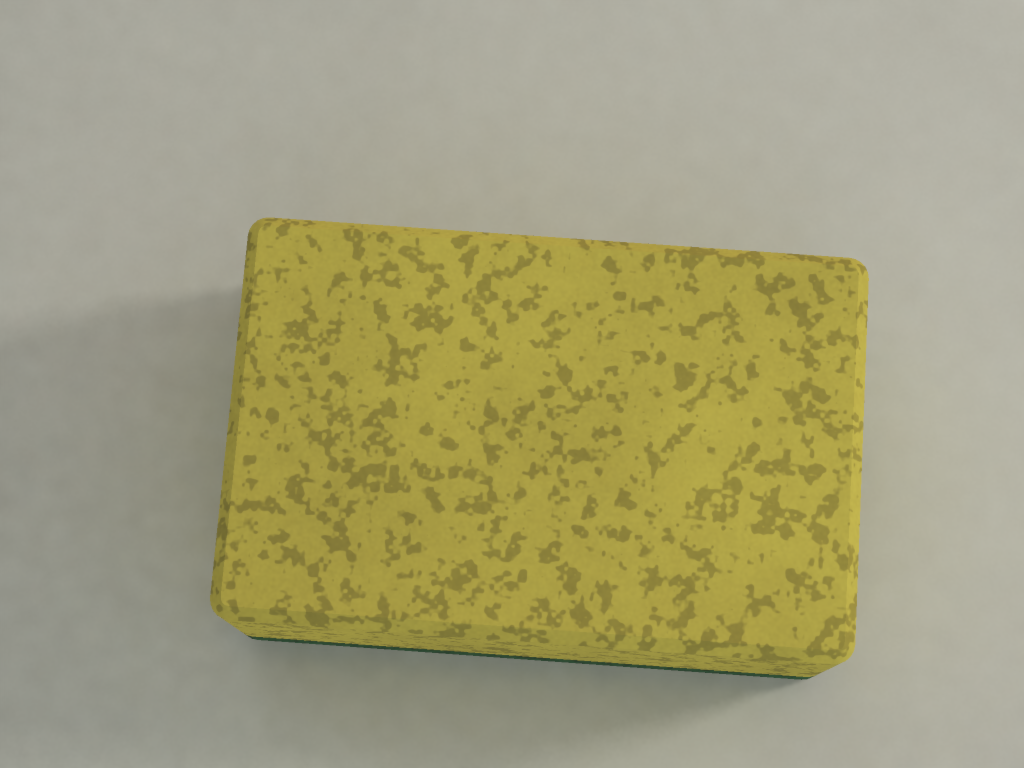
What's the camera's distance to the sponge at (545, 449), in m? Tell me briefly. The camera depth at the sponge at (545, 449) is 0.327 m.
Depth of pixel (253, 249) from the viewer, in m? Tell me briefly. The depth of pixel (253, 249) is 0.335 m.
Find the distance between pixel (785, 530) and the camera. Report lengths in m. Tell me briefly. The camera is separated from pixel (785, 530) by 0.325 m.
what depth is pixel (294, 401) at
Report lengths in m. Use a full sentence. Relative to the camera, pixel (294, 401) sits at a depth of 0.329 m.
Say the depth of pixel (445, 556). Report lengths in m. Tell me briefly. The camera depth at pixel (445, 556) is 0.324 m.
farther from camera: pixel (350, 458) or pixel (700, 2)? Use a full sentence. Given pixel (350, 458) and pixel (700, 2), the farther one from the lens is pixel (700, 2).
What's the depth of pixel (539, 555) in this frame, in m? Use a full sentence. From the look of it, pixel (539, 555) is 0.324 m from the camera.
Compute the norm of the vector from pixel (700, 2) to the sponge at (545, 449). Report lengths in m. Use a full sentence. In the real scene, pixel (700, 2) and the sponge at (545, 449) are separated by 0.107 m, point to point.
